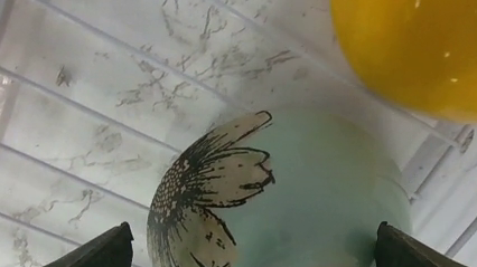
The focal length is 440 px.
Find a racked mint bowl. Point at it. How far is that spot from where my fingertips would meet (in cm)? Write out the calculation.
Where the fingertips would meet: pixel (252, 238), depth ≈ 14.9 cm
Racked mint bowl: pixel (282, 244), depth ≈ 13.8 cm
Forward = object depth − fingertip depth = 13.8 − 14.9 = -1.1 cm
Right of the fingertips ≈ 1.0 cm
Down from the fingertips ≈ 0.0 cm
Distance = √(forward² + right² + down²) = √((-1.1)² + 1.0² + 0.0²) = 1.5 cm
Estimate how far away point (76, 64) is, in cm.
18.6
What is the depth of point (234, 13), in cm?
18.0
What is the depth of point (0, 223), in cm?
21.5
